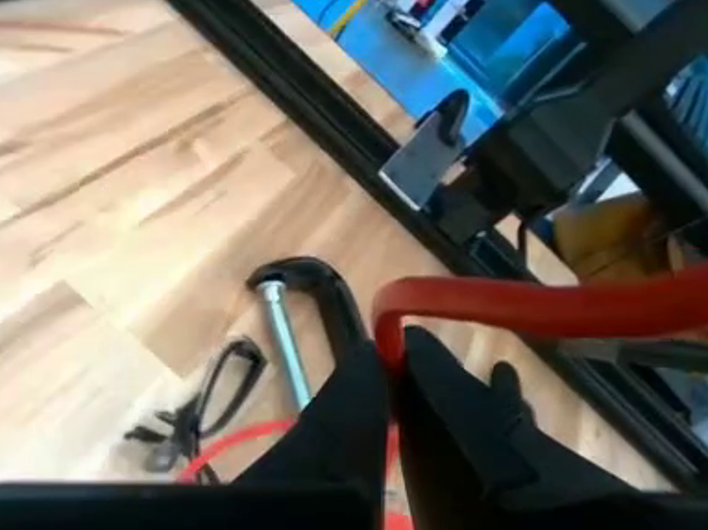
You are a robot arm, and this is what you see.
Input: What's the 3D distance the point at 231,102 to the point at 60,246? No need to be exact. Say it as you would aloud.
Output: nine inches
Input: I need the actual distance from the point at 36,144 to the point at 246,403, not the on-screen one. No need to be exact. Say it as you would aloud.
Output: eight inches
Input: Tell me if the point at 509,466 is beyond 4 inches from the camera. (Y/N)
Output: N
Input: Tell me if the point at 298,222 is beyond 40 inches from the camera. (Y/N)
Output: N
